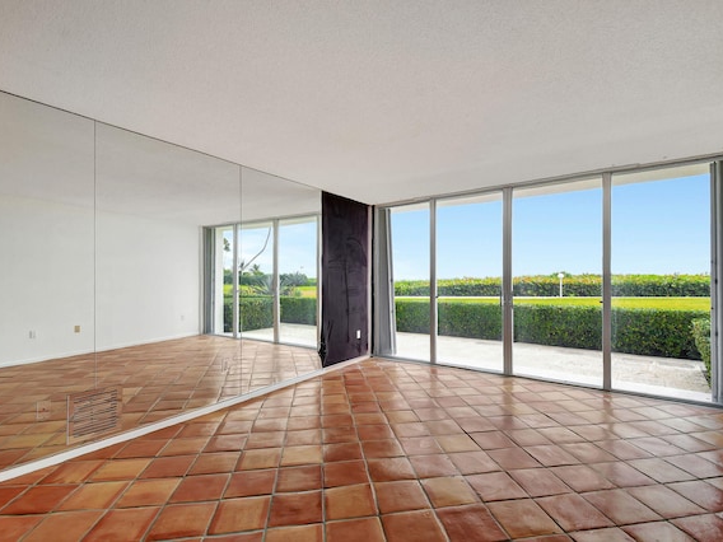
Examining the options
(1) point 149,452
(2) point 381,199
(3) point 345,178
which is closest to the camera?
(1) point 149,452

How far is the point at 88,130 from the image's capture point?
2.62m

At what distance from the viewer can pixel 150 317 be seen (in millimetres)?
3124

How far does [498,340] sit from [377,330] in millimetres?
1912

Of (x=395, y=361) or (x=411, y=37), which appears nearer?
(x=411, y=37)

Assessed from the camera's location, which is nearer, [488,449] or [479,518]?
[479,518]

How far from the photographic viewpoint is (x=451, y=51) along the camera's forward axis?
1.78 m

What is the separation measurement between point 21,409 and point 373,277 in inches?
166

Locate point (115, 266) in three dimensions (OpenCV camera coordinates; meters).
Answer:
(-1.97, -0.04, 2.82)

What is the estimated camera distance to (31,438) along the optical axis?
2374mm

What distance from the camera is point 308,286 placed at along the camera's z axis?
491cm

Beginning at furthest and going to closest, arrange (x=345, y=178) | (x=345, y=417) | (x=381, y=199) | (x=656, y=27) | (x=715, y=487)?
(x=381, y=199)
(x=345, y=178)
(x=345, y=417)
(x=715, y=487)
(x=656, y=27)

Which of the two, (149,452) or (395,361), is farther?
(395,361)

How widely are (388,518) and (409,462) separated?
57 centimetres

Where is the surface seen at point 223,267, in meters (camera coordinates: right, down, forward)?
(-1.46, -0.03, 3.71)

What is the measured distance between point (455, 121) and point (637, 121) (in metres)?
1.38

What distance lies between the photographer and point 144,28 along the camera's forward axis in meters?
1.65

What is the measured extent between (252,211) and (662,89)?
365 centimetres

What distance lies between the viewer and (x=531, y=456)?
7.89 ft

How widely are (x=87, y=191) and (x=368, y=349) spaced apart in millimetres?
4162

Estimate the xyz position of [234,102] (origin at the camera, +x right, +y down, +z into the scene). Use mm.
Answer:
(-844, -1128, 2332)

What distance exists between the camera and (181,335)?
11.2ft

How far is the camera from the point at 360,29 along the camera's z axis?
1642 mm
